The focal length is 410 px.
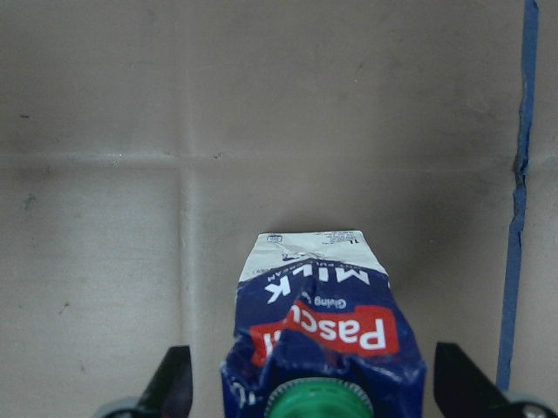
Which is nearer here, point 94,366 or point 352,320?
point 352,320

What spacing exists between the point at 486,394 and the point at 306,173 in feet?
0.640

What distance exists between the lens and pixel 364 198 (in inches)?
11.30

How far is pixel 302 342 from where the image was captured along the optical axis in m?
0.124

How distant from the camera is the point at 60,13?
27.9 centimetres

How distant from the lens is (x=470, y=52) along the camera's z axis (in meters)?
0.272

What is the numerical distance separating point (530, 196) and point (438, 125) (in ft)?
0.270

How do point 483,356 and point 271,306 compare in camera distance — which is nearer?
point 271,306

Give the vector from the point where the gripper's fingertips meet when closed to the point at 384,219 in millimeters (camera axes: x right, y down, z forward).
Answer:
(62, -50, 128)

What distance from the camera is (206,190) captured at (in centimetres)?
29.0

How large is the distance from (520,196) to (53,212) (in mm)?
334

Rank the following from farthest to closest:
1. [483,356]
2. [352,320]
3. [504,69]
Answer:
[483,356], [504,69], [352,320]

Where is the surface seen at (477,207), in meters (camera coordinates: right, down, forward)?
(0.138, -0.001, 0.285)

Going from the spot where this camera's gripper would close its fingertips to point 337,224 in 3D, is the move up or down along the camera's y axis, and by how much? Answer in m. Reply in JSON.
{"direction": "up", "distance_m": 0.047}

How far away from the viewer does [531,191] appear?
28.2 cm

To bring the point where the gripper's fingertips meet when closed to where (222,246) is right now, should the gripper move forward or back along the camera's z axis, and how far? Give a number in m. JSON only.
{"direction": "forward", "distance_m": 0.135}

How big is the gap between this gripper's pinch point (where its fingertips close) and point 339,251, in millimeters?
84

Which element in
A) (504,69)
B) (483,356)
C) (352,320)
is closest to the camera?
(352,320)

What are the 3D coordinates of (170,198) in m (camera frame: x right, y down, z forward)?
(-0.079, -0.008, 0.292)

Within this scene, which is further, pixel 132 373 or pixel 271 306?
pixel 132 373

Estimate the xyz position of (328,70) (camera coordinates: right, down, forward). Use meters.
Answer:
(0.032, -0.094, 0.277)

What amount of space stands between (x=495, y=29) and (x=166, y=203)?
255mm

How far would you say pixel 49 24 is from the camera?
0.280 metres

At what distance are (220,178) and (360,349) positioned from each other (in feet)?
0.620

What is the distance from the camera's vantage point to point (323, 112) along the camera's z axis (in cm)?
28.1

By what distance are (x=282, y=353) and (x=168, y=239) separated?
19.6 cm

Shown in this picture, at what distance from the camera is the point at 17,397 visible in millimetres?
316
